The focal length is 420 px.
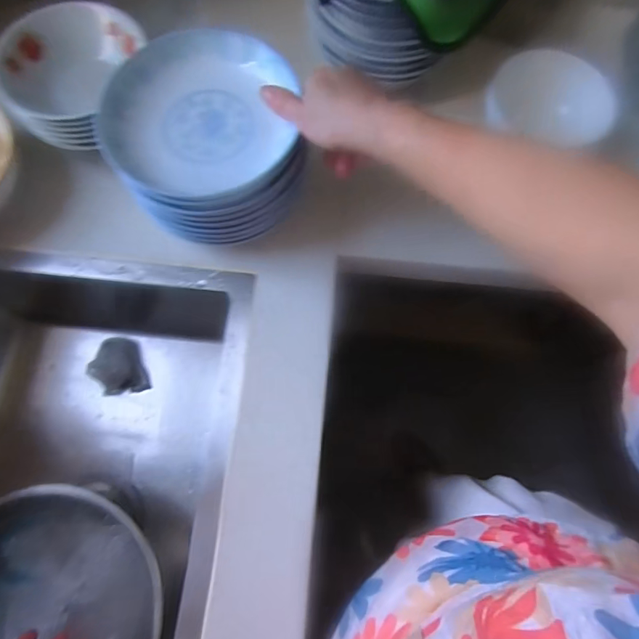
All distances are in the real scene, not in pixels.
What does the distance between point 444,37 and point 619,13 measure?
11.51 inches

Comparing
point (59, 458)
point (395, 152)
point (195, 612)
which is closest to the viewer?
point (395, 152)

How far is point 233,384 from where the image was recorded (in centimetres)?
42.2

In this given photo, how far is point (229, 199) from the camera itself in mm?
375

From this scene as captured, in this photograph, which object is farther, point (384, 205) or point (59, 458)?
point (59, 458)

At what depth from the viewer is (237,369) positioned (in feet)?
1.404

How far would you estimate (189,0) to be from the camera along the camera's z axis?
54.8cm

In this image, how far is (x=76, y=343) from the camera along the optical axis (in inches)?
24.23

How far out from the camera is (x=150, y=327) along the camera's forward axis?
0.622 meters

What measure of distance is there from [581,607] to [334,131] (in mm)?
309

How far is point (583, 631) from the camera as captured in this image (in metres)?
0.147

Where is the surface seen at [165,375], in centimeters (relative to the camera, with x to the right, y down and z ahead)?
(-22.2, 8.1, 60.7)

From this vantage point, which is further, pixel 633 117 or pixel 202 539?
pixel 633 117

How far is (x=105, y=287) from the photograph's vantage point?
0.619m

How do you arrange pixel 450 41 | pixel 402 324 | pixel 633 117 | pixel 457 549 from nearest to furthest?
1. pixel 457 549
2. pixel 450 41
3. pixel 633 117
4. pixel 402 324

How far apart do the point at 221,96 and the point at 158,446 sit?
1.466ft

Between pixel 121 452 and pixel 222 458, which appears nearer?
pixel 222 458

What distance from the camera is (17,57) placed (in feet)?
1.377

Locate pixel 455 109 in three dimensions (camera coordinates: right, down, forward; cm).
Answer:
(19.5, -30.2, 60.5)

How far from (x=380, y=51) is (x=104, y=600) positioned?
0.694m

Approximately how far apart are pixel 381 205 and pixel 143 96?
254mm

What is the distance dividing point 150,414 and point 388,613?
413 millimetres

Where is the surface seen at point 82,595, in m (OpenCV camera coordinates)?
(-0.275, 0.320, 0.489)
